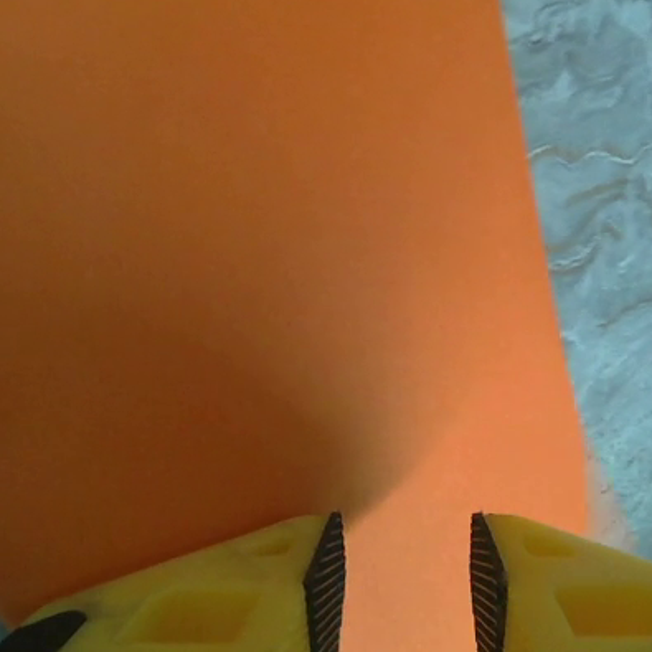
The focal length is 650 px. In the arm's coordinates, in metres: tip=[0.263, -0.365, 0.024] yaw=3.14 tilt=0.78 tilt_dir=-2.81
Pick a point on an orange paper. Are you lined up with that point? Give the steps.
Orange paper: pixel (203, 276)
Going straight down, the gripper lands at: (362, 522)
Gap right in the picture ≈ -0.024 m
Gap up in the picture ≈ 0.042 m
Picture right, in the arm's axes = (cos(yaw), sin(yaw)) = (cos(3.14), sin(3.14)) = (-1.000, 0.002)
Picture up, in the arm's axes = (-sin(yaw), cos(yaw)) = (-0.002, -1.000)
Move = gap right * picture right + gap up * picture up = -0.024 * (-1.000, 0.002) + 0.042 * (-0.002, -1.000) = (0.024, -0.042) m
Goal = tip + move = (0.263, -0.365) + (0.024, -0.042) = (0.287, -0.407) m
Length of the move = sqrt(0.024^2 + (-0.042)^2) = 0.048 m
Lined up (within 0.02 m)? 0.048 >= 0.02, so no
